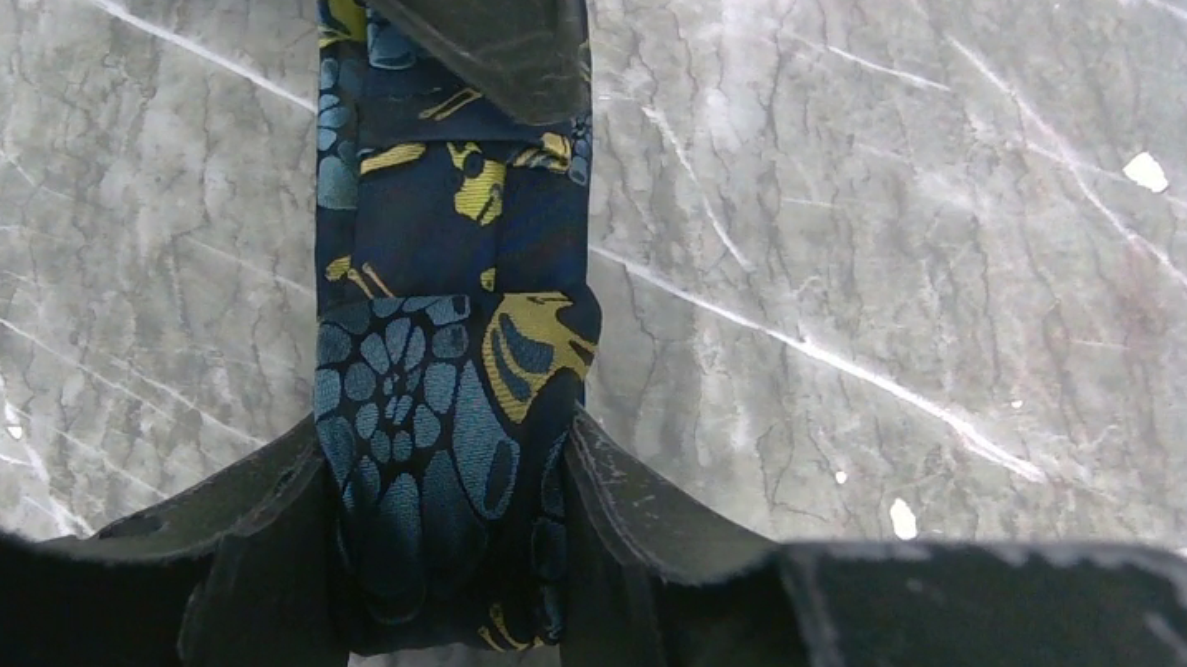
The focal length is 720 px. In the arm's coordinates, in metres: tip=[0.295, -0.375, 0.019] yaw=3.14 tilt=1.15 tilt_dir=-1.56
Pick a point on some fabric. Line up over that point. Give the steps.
Fabric: at (456, 303)
Where the gripper would land: (462, 401)
Gap right in the image ≈ 0.000 m
Gap up in the image ≈ 0.013 m
Image right, in the arm's axes = (cos(yaw), sin(yaw)) = (cos(3.14), sin(3.14)) = (-1.000, 0.002)
Image up, in the arm's axes = (-sin(yaw), cos(yaw)) = (-0.002, -1.000)
Move = gap right · image right + gap up · image up = 0.000 · (-1.000, 0.002) + 0.013 · (-0.002, -1.000) = (0.000, -0.013) m
Goal = tip + move = (0.295, -0.375) + (0.000, -0.013) = (0.295, -0.388) m
Length of the move = √(0.000² + (-0.013)²) = 0.013 m
Lined up to begin with (within 0.02 m)? 0.013 < 0.02, so yes
